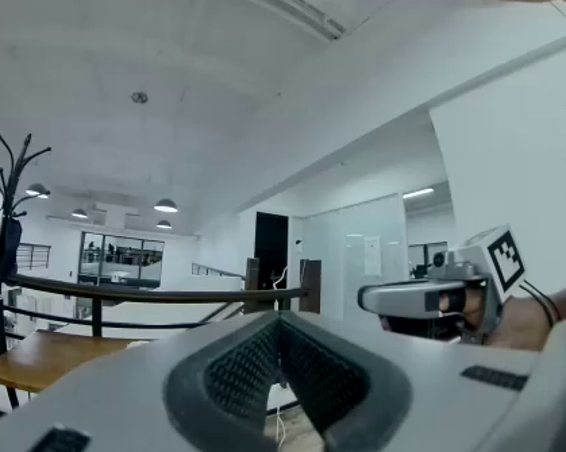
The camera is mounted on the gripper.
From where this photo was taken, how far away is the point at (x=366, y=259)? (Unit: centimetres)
Depth: 348.2 cm.
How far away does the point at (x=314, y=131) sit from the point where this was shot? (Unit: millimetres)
It's 1854 mm away.
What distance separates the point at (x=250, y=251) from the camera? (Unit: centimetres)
Its depth is about 425.2 cm.
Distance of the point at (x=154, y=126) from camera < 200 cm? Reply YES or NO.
NO
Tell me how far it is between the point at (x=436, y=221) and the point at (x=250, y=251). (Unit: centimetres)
540.5 cm or so.
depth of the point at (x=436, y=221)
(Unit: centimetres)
Approximately 529.7 cm.
